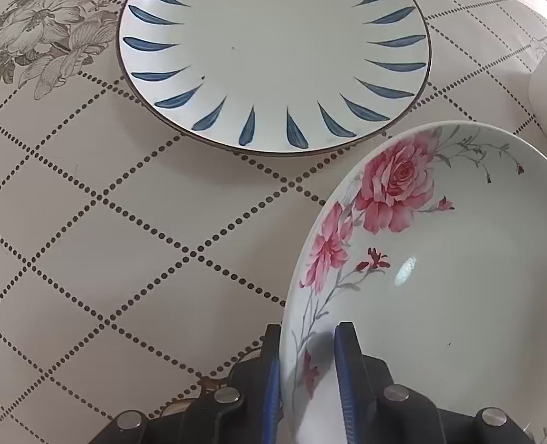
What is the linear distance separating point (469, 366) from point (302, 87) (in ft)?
0.601

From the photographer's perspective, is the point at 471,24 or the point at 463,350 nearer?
the point at 463,350

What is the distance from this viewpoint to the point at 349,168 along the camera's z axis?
0.176 meters

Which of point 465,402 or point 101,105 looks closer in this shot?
point 465,402

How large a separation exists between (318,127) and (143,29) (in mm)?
118

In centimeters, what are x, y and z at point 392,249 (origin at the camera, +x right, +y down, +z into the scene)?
(5.3, 1.2, 13.6)

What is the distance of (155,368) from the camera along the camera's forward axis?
6.11 inches

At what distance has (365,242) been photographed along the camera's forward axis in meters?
0.129

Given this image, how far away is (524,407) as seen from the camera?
0.123 m

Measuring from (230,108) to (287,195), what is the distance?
0.186 feet

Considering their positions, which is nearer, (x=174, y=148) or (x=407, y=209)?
(x=407, y=209)

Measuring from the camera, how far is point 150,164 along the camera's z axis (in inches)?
6.47

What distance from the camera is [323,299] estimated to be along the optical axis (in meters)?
0.118

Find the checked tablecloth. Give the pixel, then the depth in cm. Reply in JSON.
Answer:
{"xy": [69, 233], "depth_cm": 15.6}

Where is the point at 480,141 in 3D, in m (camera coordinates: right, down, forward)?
(0.096, -0.040, 0.126)

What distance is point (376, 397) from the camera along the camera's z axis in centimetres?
7.1

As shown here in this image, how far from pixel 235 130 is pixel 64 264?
4.75 inches

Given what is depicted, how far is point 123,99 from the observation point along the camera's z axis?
0.165 m
